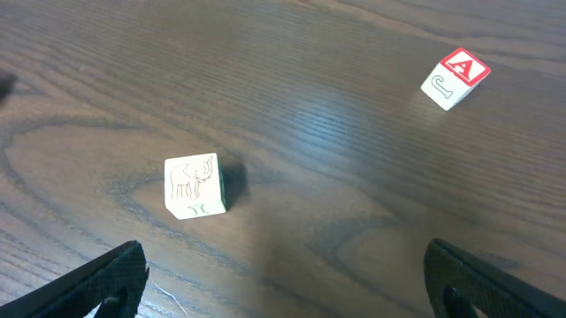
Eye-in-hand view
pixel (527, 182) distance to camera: 0.207 metres
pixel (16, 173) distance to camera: 0.188 metres
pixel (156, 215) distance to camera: 0.181 metres
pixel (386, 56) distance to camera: 0.254 metres
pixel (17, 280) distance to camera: 0.161 metres
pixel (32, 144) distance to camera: 0.197 metres
